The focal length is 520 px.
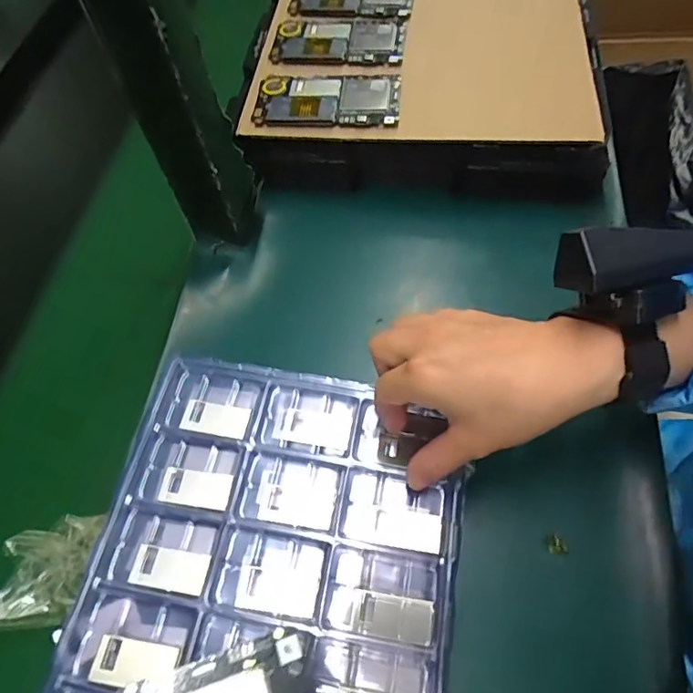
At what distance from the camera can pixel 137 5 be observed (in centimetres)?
27.2

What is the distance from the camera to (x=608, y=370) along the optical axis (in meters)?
0.25

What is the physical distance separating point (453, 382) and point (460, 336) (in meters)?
0.03

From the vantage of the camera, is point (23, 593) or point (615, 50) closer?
point (23, 593)

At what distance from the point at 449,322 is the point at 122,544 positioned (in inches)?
9.13

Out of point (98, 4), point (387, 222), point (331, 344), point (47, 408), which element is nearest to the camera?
point (98, 4)

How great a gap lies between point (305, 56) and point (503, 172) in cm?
20.7

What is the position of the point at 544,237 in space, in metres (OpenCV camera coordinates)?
(0.174, -0.095, 0.453)

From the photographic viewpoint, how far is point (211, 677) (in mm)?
188

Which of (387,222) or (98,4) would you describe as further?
(387,222)

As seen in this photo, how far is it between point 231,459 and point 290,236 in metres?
0.21

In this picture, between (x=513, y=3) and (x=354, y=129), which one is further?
(x=513, y=3)

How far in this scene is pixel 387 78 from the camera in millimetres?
453

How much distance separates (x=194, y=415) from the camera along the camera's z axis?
347mm

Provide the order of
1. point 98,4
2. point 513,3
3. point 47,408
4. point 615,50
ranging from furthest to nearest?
point 615,50
point 513,3
point 47,408
point 98,4

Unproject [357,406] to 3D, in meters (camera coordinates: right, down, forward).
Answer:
(0.008, 0.040, 0.349)

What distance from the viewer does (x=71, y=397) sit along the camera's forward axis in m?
0.66

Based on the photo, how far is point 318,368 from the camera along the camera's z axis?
400mm

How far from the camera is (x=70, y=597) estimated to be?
0.32m

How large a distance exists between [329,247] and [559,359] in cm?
24.5

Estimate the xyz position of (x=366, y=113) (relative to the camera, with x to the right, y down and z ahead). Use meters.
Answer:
(0.016, -0.194, 0.432)

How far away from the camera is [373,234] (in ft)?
1.50

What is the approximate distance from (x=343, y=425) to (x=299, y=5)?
1.415 ft
